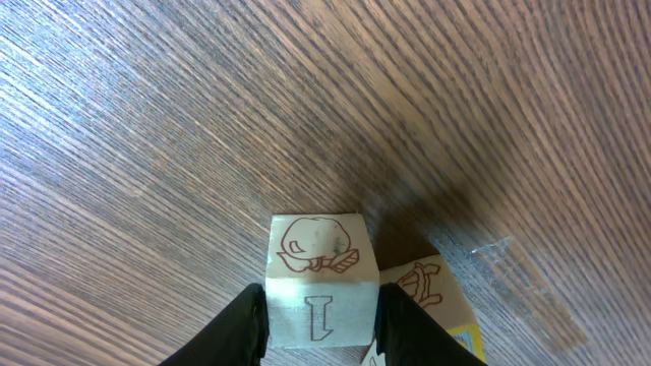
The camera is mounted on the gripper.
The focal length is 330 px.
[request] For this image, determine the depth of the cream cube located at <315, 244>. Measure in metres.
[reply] 0.098 m
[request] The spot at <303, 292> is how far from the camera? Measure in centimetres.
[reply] 8.8 cm
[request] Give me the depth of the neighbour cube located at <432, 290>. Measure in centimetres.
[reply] 11.1 cm
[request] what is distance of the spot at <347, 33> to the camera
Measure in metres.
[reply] 0.084 m
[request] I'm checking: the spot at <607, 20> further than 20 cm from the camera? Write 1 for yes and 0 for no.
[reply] 0
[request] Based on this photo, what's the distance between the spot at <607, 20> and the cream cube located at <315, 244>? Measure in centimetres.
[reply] 10.0 cm
